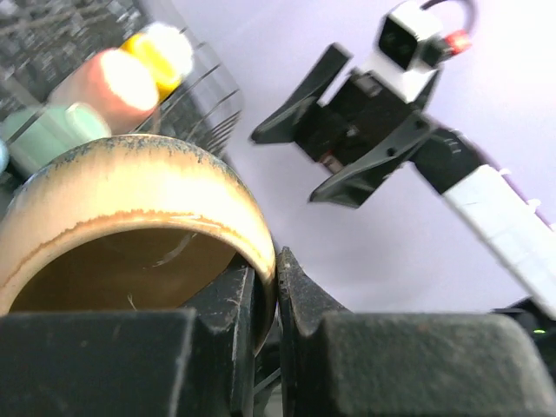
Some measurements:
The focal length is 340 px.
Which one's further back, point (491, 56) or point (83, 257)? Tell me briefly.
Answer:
Farther: point (491, 56)
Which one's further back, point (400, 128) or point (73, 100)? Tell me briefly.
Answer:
Farther: point (73, 100)
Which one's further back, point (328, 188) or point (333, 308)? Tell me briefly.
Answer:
Farther: point (328, 188)
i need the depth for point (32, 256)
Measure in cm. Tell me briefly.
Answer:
9.1cm from the camera.
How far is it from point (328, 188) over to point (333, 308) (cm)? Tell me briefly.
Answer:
19.8cm or so.
